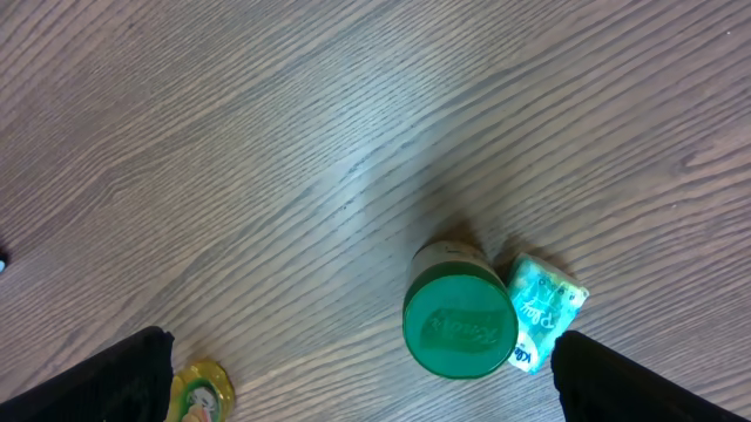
[request] Up or down, and how much, to bring the fingers in line with the small yellow bottle at pixel (202, 394) in the wrist camera picture?
[reply] down 19.7 cm
[request] How distant is the small teal packet at pixel (546, 294) from the gripper fingertips?
[reply] approx. 20.9 cm
[request] How much left-right adjustment before the fingers are lined up with the green-lidded jar at pixel (460, 314)?
[reply] right 4.9 cm
[request] How far to the side of the end effector does the small yellow bottle at pixel (202, 394) lie?
[reply] left 14.1 cm
